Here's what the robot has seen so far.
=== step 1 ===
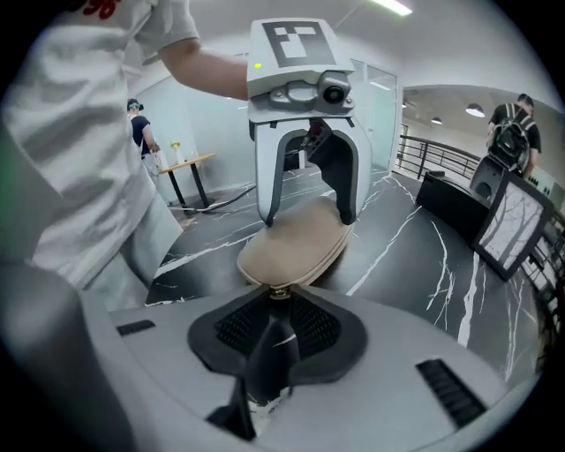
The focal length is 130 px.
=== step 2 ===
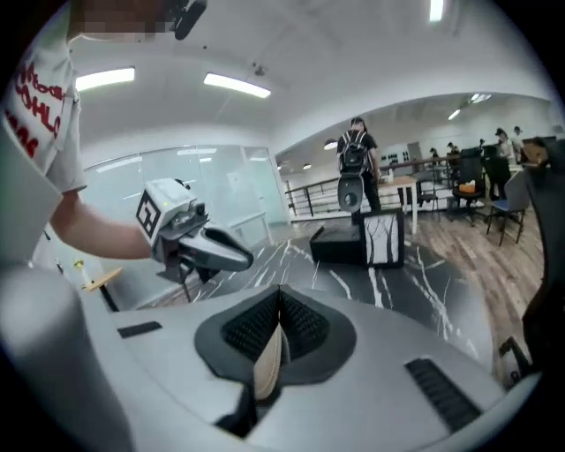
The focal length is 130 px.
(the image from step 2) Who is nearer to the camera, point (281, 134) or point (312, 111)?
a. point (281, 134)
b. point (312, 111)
b. point (312, 111)
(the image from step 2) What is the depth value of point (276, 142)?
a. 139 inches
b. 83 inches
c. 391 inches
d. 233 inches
a. 139 inches
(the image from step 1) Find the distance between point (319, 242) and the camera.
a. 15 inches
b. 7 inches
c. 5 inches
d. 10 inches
c. 5 inches
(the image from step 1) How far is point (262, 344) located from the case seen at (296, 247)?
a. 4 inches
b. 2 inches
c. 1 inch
a. 4 inches
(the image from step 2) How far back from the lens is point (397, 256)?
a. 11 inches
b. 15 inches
a. 11 inches
